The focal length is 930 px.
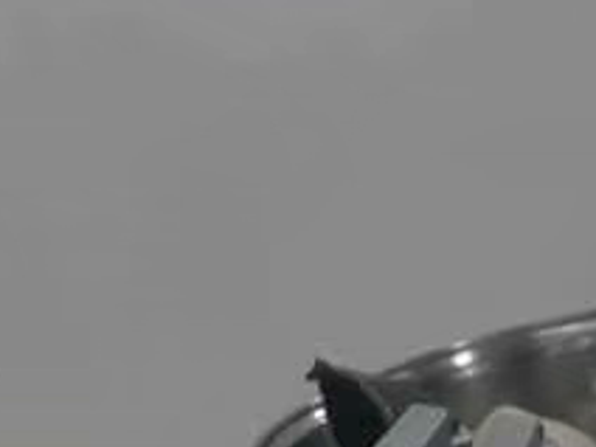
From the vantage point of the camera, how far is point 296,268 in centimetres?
70.4

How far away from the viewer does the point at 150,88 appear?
0.665 meters

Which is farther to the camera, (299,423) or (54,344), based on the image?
(54,344)

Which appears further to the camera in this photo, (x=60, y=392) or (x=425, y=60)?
(x=425, y=60)

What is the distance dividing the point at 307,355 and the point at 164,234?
0.140 m

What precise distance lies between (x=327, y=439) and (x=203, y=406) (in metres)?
0.237

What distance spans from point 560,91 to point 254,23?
0.252 meters

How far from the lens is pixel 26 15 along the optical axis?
2.076ft

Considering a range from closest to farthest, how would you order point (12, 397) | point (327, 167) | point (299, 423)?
point (299, 423), point (12, 397), point (327, 167)

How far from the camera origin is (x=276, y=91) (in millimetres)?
697

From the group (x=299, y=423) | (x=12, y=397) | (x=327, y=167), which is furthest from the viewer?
(x=327, y=167)

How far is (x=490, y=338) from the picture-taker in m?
0.538

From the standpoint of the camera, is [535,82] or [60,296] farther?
[535,82]

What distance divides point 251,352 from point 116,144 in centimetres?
18.2

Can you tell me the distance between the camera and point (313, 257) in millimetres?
708

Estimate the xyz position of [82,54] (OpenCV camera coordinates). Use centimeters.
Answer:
(-15.4, -12.1, 64.7)

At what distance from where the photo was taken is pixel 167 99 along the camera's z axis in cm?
66.9

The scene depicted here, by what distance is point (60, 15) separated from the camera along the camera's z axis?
2.102 ft

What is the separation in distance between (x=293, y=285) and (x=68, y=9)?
26.1cm

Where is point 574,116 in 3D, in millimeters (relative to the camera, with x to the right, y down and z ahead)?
(210, -85, 781)

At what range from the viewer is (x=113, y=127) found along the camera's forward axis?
2.154ft

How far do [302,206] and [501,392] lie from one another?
22.5cm

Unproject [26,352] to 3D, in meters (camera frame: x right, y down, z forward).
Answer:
(-0.192, 0.093, 0.640)
